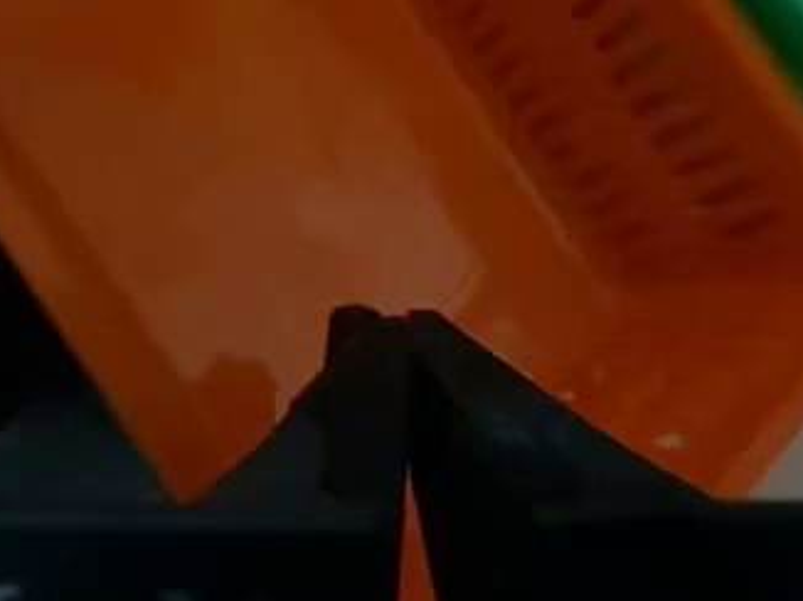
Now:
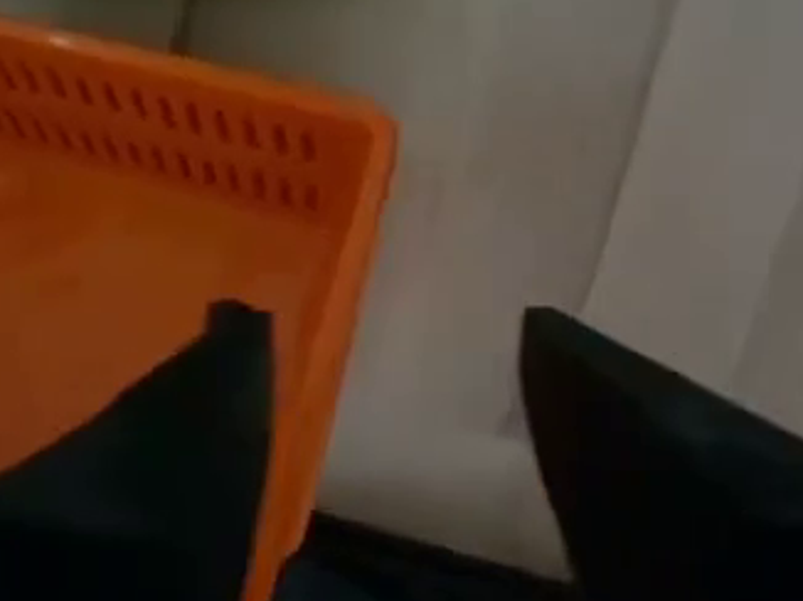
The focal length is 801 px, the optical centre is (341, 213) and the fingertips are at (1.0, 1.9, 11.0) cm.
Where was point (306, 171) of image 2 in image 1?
[707, 233]
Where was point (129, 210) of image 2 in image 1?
[427, 105]
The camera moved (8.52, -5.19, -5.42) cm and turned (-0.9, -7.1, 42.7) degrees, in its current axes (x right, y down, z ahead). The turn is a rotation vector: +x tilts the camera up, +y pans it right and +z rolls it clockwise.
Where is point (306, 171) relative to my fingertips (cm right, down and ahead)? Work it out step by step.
Same point in image 1: (707, 233)
Lens distortion: small
Without the rotation = (707, 233) rotated by (0.9, 7.1, -42.7) degrees = (731, -85)
Shift in x = 731 - 306 = 425 px
Pixels from centre = 731 - 341 = 390 px
Depth = (focal length · move right - pixels from centre · move ahead) / shift = (801 · 8.52 - 390 · (-5.42)) / 425 = (6824.52 - (-2113.8)) / 425 = 8938.32 / 425 = 21.0 cm
Right of the camera = (x - centre x) · depth / focal length = (306 - 341) · 21.0 / 801 = -0.9 cm
Down from the camera = (y - centre y) · depth / focal length = (171 - 213) · 21.0 / 801 = -1.1 cm
Offset = (right, down, depth) - fingertips = (-0.9, -1.1, 21.0) - (1.0, 1.9, 11.0) = (-1.9, -3.0, 10.0) cm
Between the fingers? no
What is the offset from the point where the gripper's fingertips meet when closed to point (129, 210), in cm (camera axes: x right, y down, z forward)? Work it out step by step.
Same point in image 1: (427, 105)
Lens distortion: small
Without the rotation = (427, 105) rotated by (0.9, 7.1, -42.7) degrees = (417, 26)
Shift in x = 417 - 129 = 288 px
Pixels from centre = 417 - 341 = 76 px
Depth = (focal length · move right - pixels from centre · move ahead) / shift = (801 · 8.52 - 76 · (-5.42)) / 288 = (6824.52 - (-411.92)) / 288 = 7236.44 / 288 = 25.1 cm
Right of the camera = (x - centre x) · depth / focal length = (129 - 341) · 25.1 / 801 = -6.6 cm
Down from the camera = (y - centre y) · depth / focal length = (210 - 213) · 25.1 / 801 = -0.1 cm
Offset = (right, down, depth) - fingertips = (-6.6, -0.1, 25.1) - (1.0, 1.9, 11.0) = (-7.6, -2.0, 14.1) cm
Between the fingers? no
